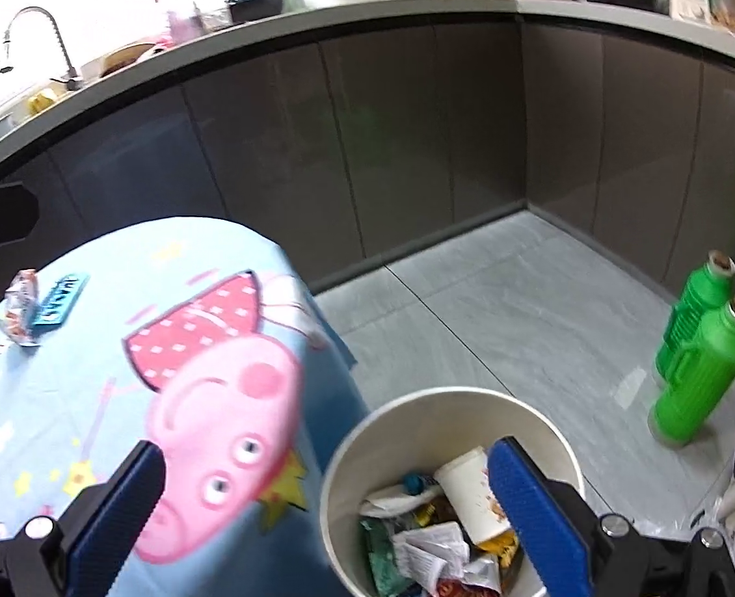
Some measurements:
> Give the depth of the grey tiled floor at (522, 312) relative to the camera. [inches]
41.0 inches
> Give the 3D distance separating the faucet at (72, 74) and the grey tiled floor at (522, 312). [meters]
1.590 meters
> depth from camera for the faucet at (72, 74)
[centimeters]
88.9 centimeters
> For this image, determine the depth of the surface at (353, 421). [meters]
0.350 meters
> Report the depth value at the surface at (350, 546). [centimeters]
30.5 centimeters
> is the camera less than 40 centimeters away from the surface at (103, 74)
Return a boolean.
false
